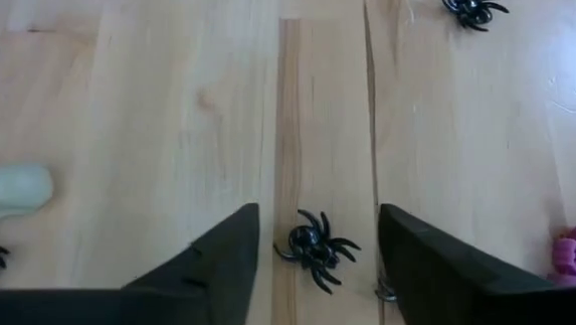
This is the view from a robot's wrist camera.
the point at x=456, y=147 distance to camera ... 14.9 cm
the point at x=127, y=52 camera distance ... 15.6 cm
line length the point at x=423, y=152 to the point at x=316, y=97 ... 5.6 cm
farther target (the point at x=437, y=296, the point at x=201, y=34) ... The point at x=201, y=34
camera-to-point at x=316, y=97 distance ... 15.3 cm
